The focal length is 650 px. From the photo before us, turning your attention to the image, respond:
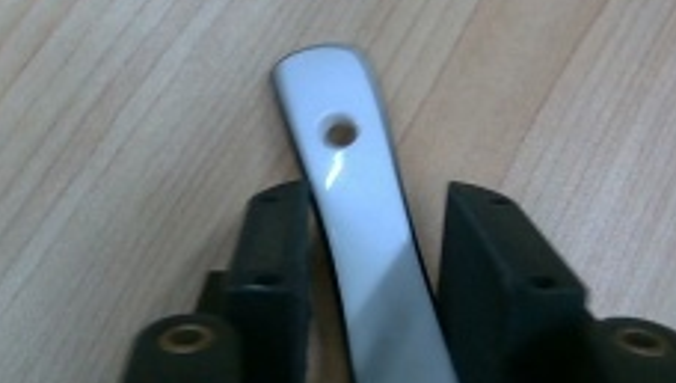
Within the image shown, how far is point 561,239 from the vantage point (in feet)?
0.382

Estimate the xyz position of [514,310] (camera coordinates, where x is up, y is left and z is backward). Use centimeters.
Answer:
(-1.3, -2.0, -7.3)

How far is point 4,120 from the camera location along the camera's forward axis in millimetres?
114

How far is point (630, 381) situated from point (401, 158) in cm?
6.2

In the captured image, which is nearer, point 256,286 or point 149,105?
point 256,286

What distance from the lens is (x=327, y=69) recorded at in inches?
4.61

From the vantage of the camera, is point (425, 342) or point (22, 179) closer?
point (425, 342)

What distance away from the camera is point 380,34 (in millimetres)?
124

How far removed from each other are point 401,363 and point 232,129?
2.08 inches

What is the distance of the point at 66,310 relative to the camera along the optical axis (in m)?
0.106

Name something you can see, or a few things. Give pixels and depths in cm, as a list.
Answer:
- glossy white spoon handle [357, 200]: 9.6 cm

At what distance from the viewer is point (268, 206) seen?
0.091 metres

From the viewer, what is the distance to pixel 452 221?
9.3 centimetres

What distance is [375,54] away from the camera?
0.404 feet

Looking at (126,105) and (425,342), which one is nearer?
(425,342)

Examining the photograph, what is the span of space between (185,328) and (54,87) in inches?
2.59

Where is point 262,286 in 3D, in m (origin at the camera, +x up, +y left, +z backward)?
(-0.011, 0.009, -0.073)
